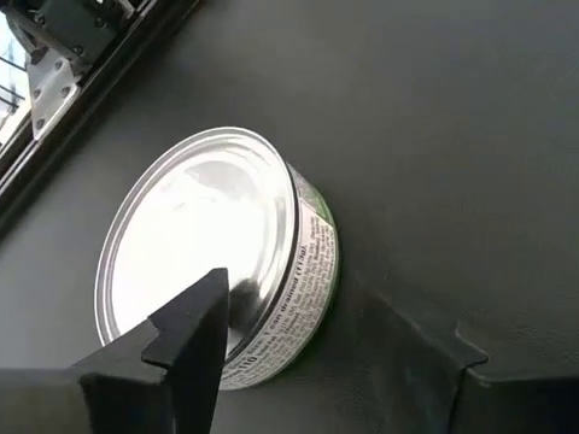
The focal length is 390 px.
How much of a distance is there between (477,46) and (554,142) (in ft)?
0.13

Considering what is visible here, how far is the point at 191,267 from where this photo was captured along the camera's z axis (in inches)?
4.47

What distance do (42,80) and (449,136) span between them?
0.952ft

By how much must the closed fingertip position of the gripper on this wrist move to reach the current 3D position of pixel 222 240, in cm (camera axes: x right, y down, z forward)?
(-2.1, -1.3, 0.2)

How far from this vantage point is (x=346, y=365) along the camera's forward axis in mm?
108

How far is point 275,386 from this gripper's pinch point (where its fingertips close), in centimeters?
3.1

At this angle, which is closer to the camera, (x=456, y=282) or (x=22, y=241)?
(x=456, y=282)

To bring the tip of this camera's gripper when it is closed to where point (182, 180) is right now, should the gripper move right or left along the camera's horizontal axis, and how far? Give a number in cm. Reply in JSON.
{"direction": "left", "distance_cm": 3.7}

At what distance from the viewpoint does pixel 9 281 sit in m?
0.23

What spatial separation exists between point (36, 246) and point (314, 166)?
0.19m

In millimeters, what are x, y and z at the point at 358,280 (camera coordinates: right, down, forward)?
(20, 18, 114)

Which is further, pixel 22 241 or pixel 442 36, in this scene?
pixel 22 241

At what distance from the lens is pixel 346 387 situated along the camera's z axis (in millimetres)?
105

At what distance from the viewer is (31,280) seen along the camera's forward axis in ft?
0.71

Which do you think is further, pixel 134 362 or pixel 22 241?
pixel 22 241

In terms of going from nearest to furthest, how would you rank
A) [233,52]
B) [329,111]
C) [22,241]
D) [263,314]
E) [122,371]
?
[122,371]
[263,314]
[329,111]
[233,52]
[22,241]

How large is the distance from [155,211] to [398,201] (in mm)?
79

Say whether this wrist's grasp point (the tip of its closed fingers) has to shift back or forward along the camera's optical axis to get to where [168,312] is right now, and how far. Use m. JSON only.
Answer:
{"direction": "back", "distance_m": 0.034}

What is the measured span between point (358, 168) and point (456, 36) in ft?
0.17

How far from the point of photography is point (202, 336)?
0.242ft

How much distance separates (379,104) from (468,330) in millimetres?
84

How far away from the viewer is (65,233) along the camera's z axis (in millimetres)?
215

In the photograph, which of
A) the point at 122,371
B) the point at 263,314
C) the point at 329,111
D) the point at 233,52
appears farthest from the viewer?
the point at 233,52

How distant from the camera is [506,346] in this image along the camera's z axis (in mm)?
67

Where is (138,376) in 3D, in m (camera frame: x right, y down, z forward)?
(-0.021, 0.022, 0.053)

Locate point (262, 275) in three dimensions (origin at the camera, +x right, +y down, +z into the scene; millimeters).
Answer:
(-7, 15, 99)

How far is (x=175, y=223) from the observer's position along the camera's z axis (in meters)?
0.12
